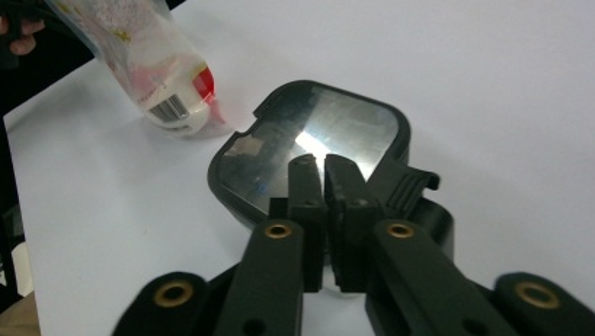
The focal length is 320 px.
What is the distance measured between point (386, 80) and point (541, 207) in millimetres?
146

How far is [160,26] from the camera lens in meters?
0.213

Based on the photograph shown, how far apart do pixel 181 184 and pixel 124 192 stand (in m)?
0.060

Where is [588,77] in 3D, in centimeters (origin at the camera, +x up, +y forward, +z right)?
(6.1, 21.5, 19.7)

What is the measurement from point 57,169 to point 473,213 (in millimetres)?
394

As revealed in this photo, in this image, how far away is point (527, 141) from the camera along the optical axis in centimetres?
20.1

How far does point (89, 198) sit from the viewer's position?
0.294 m

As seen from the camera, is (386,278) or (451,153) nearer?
(386,278)

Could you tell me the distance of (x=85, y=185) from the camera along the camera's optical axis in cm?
30.7

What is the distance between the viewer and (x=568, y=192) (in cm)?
17.8

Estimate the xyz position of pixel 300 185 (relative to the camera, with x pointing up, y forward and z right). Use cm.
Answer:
(-0.5, 8.9, 0.1)

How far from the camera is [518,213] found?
17.9cm

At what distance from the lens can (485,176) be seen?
0.196 meters

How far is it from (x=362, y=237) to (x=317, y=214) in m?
0.012

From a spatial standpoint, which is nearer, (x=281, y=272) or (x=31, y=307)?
(x=281, y=272)

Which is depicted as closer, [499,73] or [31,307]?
[499,73]

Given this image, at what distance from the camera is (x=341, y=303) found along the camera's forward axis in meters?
0.179

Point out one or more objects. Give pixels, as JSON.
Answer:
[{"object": "black-rimmed clear lid", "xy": [314, 128]}]
